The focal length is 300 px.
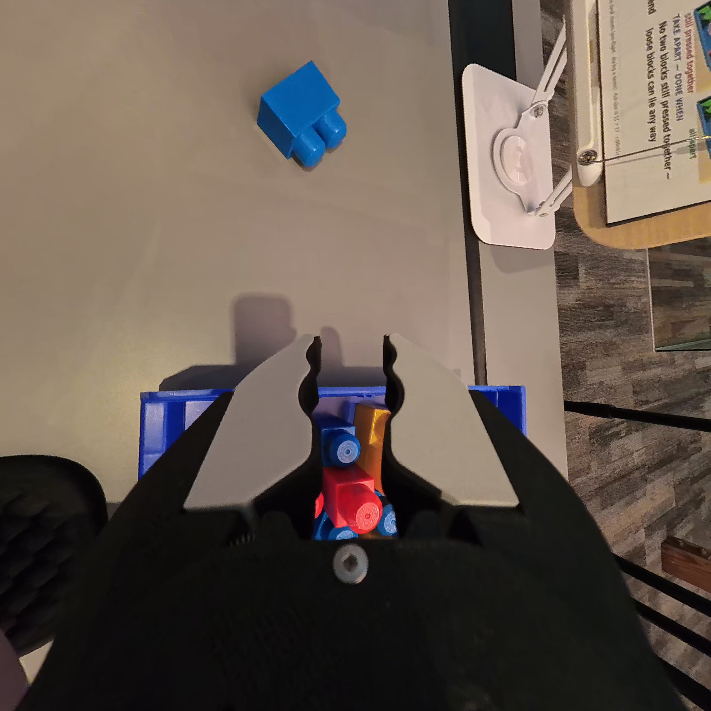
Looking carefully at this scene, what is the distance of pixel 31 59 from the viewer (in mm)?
207

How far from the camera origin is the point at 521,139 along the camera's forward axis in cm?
40.0

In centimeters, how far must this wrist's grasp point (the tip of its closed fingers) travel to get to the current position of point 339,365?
15.7

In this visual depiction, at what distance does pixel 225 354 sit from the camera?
257mm

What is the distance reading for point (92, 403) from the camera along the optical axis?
0.717 ft

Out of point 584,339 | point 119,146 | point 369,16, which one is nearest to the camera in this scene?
point 119,146

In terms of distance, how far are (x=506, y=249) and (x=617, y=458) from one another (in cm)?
214.0

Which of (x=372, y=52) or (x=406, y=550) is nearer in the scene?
(x=406, y=550)

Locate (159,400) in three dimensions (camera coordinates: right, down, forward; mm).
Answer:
(-103, 24, 157)

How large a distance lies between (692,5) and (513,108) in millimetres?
217

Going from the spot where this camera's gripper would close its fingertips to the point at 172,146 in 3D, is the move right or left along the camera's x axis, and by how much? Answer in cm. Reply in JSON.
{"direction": "left", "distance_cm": 14.7}

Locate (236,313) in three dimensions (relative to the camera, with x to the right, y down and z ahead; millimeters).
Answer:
(-104, -37, 261)

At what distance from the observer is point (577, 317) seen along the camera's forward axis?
5.516ft

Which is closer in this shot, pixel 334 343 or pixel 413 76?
pixel 334 343

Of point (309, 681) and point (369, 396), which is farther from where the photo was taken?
point (369, 396)

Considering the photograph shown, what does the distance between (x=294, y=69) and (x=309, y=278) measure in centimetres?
19.9

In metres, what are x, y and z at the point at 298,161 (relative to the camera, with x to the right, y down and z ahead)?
(-0.054, -0.186, 0.286)

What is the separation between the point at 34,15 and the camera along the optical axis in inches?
8.18

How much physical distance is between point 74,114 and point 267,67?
16.3 cm

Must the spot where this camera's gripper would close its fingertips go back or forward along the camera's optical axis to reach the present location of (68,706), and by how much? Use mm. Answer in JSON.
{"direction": "back", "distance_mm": 108}

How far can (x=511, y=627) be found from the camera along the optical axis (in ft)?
0.142

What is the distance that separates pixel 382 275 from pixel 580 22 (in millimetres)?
251

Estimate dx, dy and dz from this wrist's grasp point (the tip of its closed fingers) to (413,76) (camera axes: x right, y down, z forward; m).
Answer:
(0.068, -0.314, 0.197)

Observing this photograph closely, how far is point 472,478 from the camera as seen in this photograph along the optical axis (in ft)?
0.225

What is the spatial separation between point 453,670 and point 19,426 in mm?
291

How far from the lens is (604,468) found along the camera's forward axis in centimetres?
176.4

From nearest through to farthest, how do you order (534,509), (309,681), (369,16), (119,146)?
(309,681) < (534,509) < (119,146) < (369,16)
